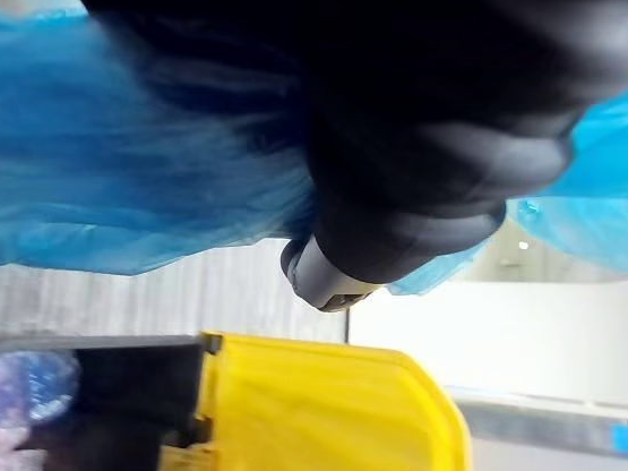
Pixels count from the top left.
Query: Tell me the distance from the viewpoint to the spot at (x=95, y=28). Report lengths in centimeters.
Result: Depth: 7.9 centimeters.
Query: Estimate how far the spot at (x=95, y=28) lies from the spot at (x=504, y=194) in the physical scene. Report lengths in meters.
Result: I get 0.098 meters.
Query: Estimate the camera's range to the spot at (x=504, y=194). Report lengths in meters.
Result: It's roughly 0.072 meters from the lens.
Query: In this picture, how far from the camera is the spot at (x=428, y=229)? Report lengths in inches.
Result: Depth: 3.1 inches.
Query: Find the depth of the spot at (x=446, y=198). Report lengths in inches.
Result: 2.6 inches or so.
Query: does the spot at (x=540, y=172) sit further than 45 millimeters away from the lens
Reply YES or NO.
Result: YES
